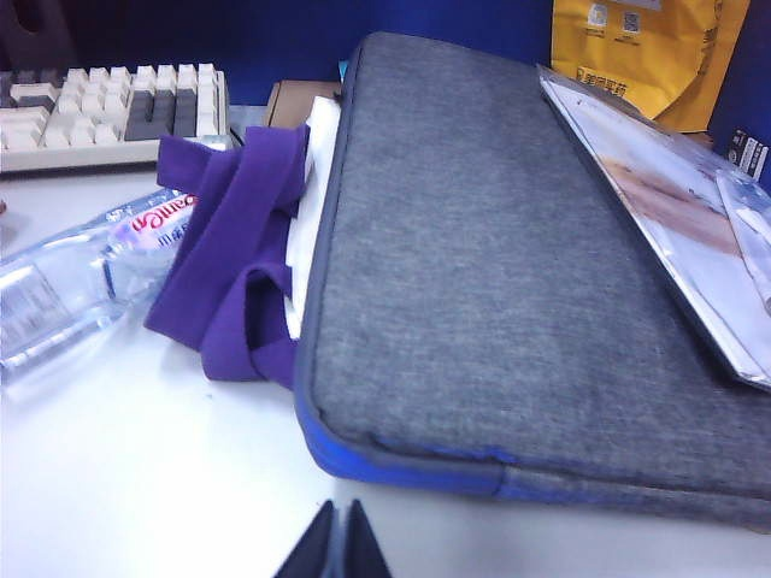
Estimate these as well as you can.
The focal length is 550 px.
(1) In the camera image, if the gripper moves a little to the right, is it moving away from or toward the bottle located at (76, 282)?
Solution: Away from.
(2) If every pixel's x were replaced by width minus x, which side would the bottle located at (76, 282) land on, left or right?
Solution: Right.
